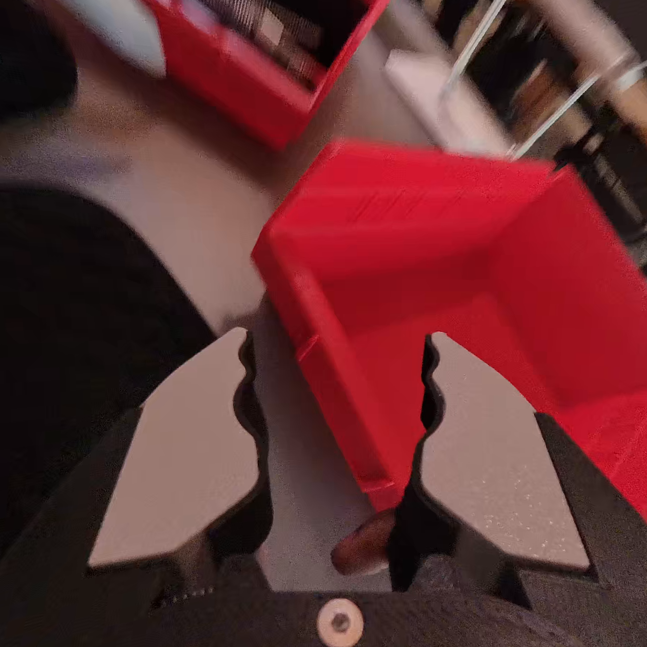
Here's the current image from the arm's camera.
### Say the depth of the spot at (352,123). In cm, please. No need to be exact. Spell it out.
Forty centimetres

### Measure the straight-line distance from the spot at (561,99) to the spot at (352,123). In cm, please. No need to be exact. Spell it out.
Two hundred fifty-nine centimetres

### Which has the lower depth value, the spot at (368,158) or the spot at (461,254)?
The spot at (368,158)

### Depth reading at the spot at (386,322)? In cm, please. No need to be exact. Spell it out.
Twenty-nine centimetres

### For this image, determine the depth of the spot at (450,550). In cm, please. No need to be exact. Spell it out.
Six centimetres

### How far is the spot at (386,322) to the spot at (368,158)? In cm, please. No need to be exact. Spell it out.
Thirteen centimetres

